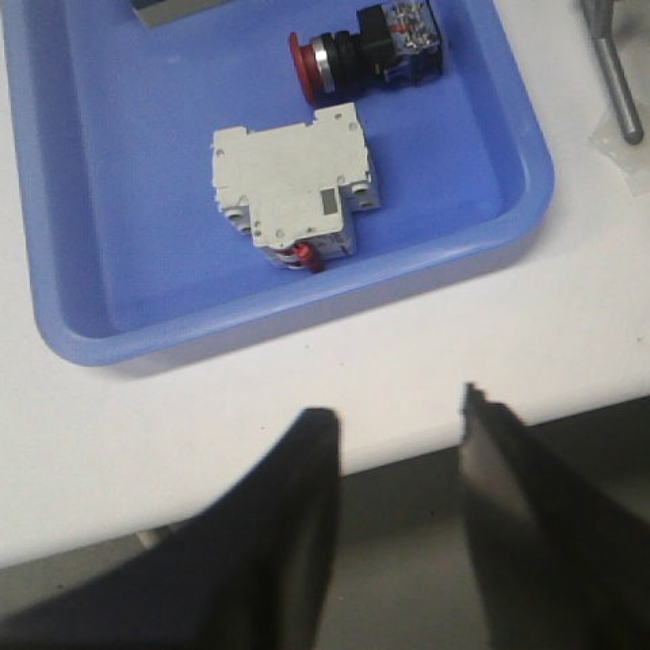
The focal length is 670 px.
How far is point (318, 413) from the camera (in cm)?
10.5
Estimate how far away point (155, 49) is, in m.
0.387
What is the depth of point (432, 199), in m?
0.342
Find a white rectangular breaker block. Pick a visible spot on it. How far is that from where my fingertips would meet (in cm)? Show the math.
Where the fingertips would meet: at (399, 487), depth ≈ 11.6 cm
White rectangular breaker block: at (293, 190), depth ≈ 31.3 cm
Forward = object depth - fingertip depth = 31.3 - 11.6 = 19.7 cm
Right of the fingertips ≈ -5.0 cm
Down from the fingertips ≈ -8.4 cm
Total distance = √(forward² + right² + down²) = √(19.7² + (-5.0)² + (-8.4)²) = 22.0 cm
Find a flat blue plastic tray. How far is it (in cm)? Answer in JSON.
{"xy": [129, 190], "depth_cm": 36.4}
